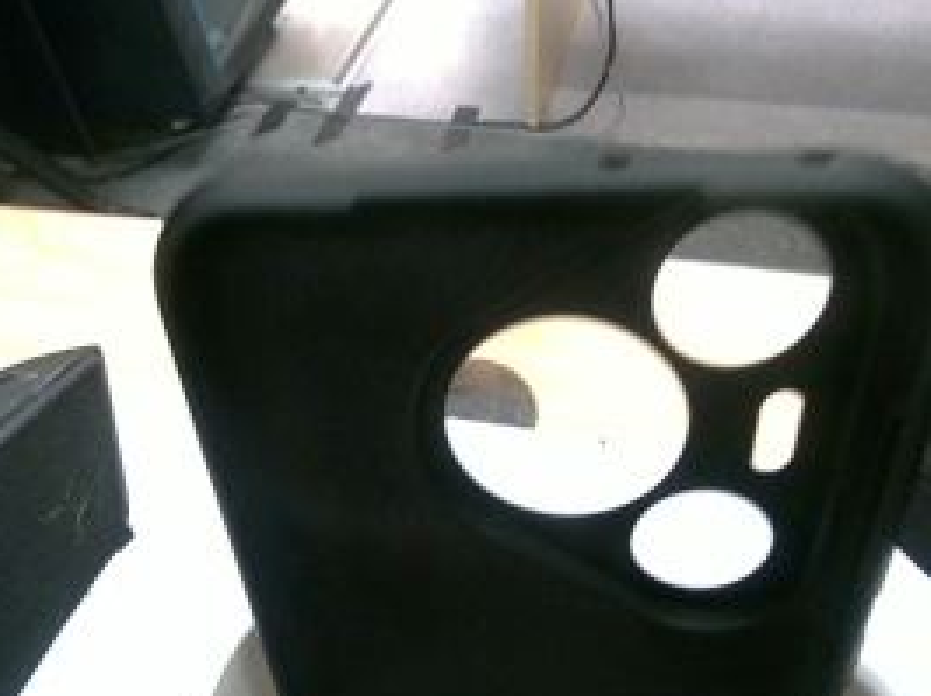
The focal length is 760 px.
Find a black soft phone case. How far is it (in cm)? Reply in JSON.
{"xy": [502, 673], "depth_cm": 10.1}
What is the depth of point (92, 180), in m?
1.44
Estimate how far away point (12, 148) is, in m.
1.28
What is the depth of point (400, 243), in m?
0.07
